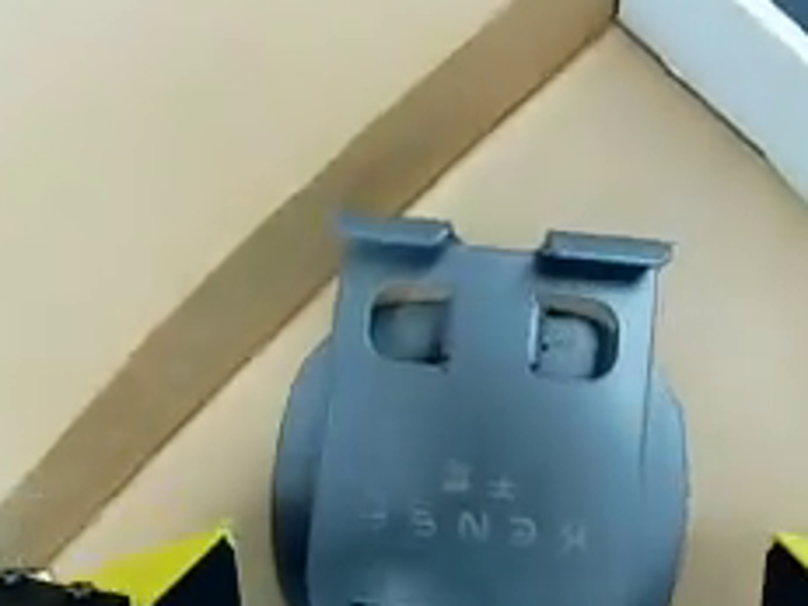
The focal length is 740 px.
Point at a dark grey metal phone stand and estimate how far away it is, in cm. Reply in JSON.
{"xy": [480, 450], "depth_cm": 12.0}
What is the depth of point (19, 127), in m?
0.095
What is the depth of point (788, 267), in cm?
14.6
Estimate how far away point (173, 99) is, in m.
0.105
